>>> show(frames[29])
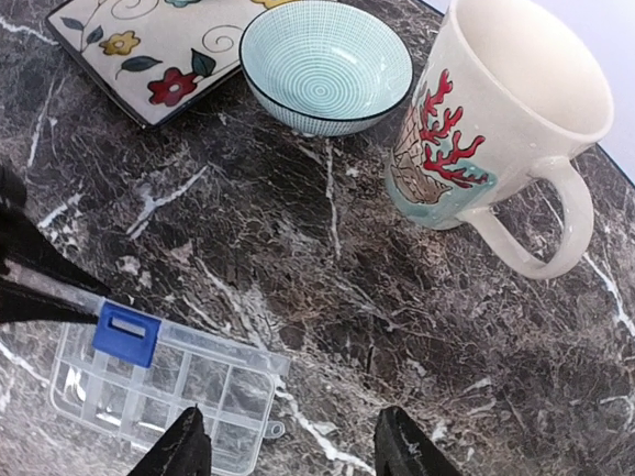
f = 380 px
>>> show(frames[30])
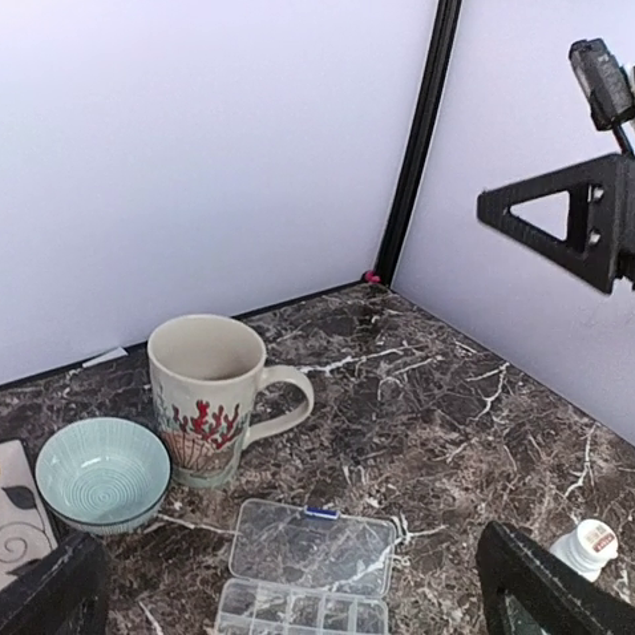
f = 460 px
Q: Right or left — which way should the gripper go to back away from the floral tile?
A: Right.
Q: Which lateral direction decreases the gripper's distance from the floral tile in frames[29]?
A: Left.
